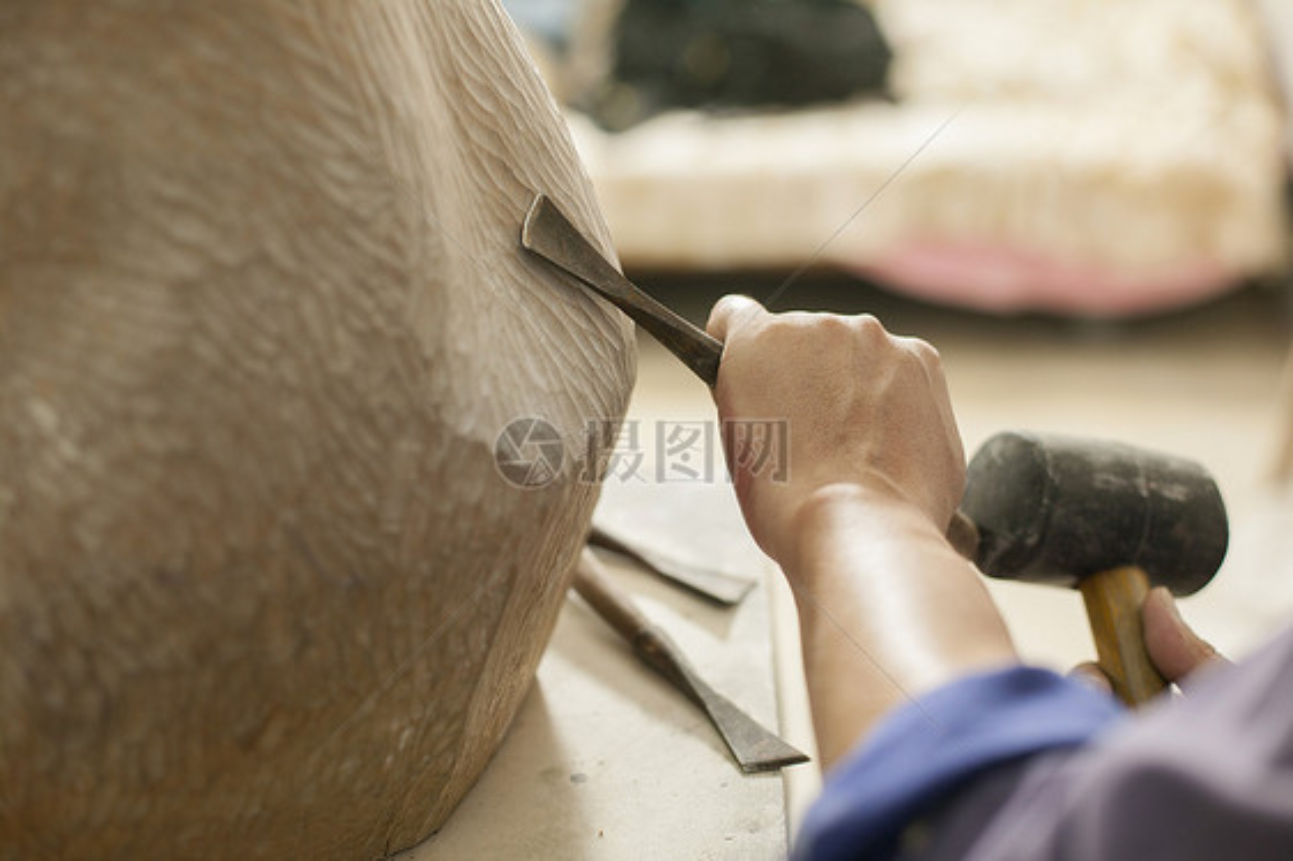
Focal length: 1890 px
Between pixel x=412, y=629 and the chisel near x=682, y=673, the object deeper in the scene is the chisel near x=682, y=673.
Of pixel x=139, y=592 and pixel x=495, y=136, the more distant from the viewpoint is pixel x=495, y=136.
The estimated depth of pixel x=106, y=364 from the camera is 20.4 in.
The vector from the chisel near x=682, y=673 to pixel x=412, y=629 has a length of 7.3 in.
